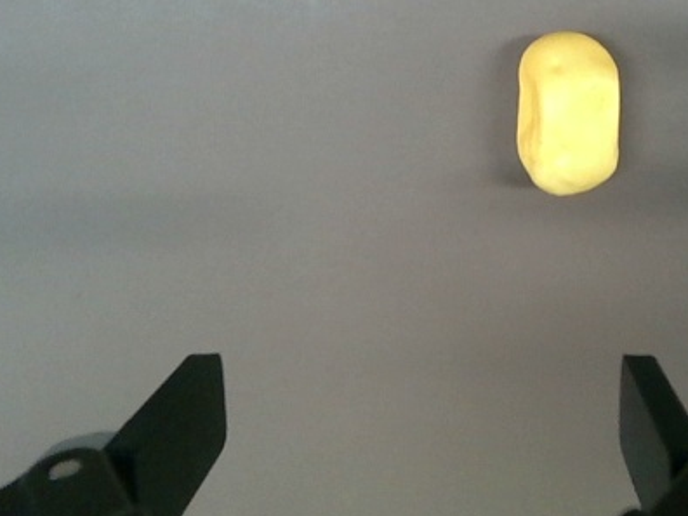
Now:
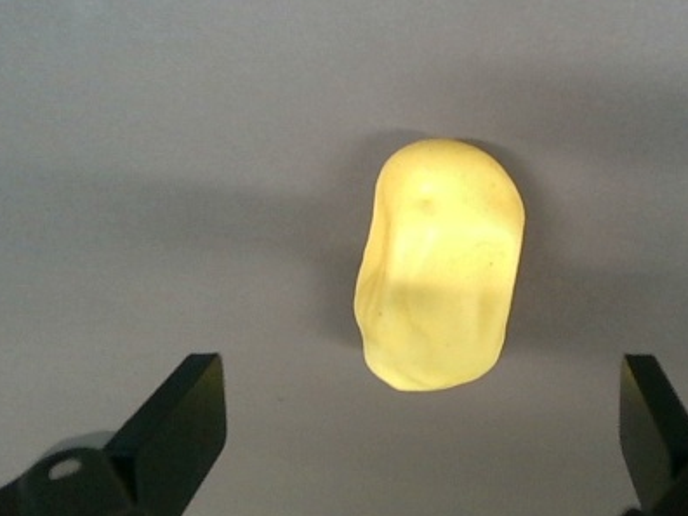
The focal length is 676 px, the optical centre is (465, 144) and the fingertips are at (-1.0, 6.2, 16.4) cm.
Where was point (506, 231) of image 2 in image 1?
[608, 78]
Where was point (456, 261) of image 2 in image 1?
[581, 100]
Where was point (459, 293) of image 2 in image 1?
[586, 119]
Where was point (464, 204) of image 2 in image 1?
[580, 65]
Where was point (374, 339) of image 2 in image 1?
[538, 161]
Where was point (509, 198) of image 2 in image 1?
[607, 59]
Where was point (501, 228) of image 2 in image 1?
[605, 76]
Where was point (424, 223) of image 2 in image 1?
[558, 80]
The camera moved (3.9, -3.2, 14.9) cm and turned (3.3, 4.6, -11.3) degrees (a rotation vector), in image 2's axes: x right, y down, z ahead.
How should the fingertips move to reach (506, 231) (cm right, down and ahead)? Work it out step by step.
Match in image 1: (608, 78)
Lens distortion: small
Without the rotation = (608, 78) rotated by (-3.3, -4.6, 11.3) degrees = (558, 141)
Parallax in y = 141 - 231 = -90 px
Pixels from centre = 141 - 144 = -3 px
Depth = (focal length * move down - pixels from centre * move ahead) / parallax = (676 * (-3.2) - (-3) * 14.9) / (-90) = (-2163.2 - (-44.7)) / (-90) = -2118.5 / (-90) = 23.5 cm
Right of the camera = (x - centre x) * depth / focal length = (506 - 465) * 23.5 / 676 = 1.4 cm
Down from the camera = (y - centre y) * depth / focal length = (231 - 144) * 23.5 / 676 = 3.0 cm
From the fingertips = (right, down, depth) - fingertips = (1.4, 3.0, 23.5) - (-1.0, 6.2, 16.4) = (2.4, -3.2, 7.1) cm
If I closed now, would that point be between the fingertips? no
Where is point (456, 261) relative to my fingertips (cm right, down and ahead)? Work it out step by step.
Match in image 1: (581, 100)
Lens distortion: small
Without the rotation = (581, 100) rotated by (-3.3, -4.6, 11.3) degrees = (528, 157)
Parallax in y = 157 - 261 = -104 px
Pixels from centre = 157 - 144 = 13 px
Depth = (focal length * move down - pixels from centre * move ahead) / parallax = (676 * (-3.2) - 13 * 14.9) / (-104) = (-2163.2 - 193.7) / (-104) = -2356.9 / (-104) = 22.7 cm
Right of the camera = (x - centre x) * depth / focal length = (456 - 465) * 22.7 / 676 = -0.3 cm
Down from the camera = (y - centre y) * depth / focal length = (261 - 144) * 22.7 / 676 = 3.9 cm
From the fingertips = (right, down, depth) - fingertips = (-0.3, 3.9, 22.7) - (-1.0, 6.2, 16.4) = (0.7, -2.3, 6.3) cm
If I closed now, would that point be between the fingertips? no
